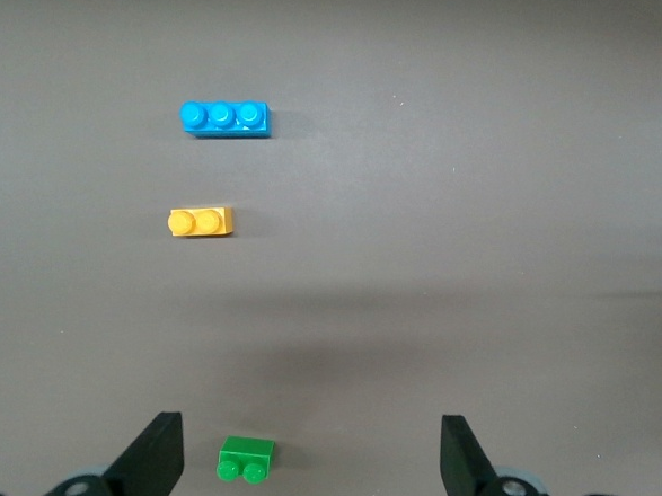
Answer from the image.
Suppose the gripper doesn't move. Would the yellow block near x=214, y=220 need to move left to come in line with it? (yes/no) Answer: No
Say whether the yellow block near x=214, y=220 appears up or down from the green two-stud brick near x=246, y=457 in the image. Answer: up
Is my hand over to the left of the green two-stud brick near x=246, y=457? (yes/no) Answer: No
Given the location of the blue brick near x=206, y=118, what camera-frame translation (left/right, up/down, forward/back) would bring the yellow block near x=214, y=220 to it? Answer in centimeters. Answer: 0.7 to the left, 11.3 up, 0.8 back
